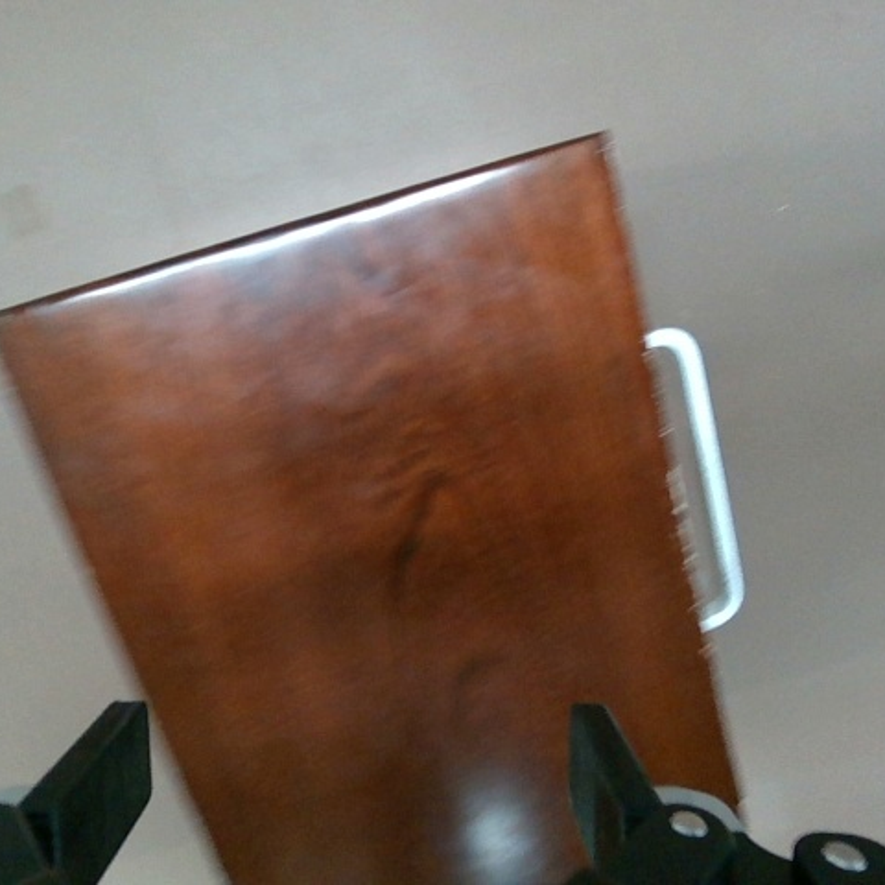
By how much should the gripper move forward to bring its tips level with the handle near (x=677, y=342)? (in mm)

Looks like 347 millimeters.

The handle sideways from the fingers: how far? (in mm)

From here, 200 millimeters right.

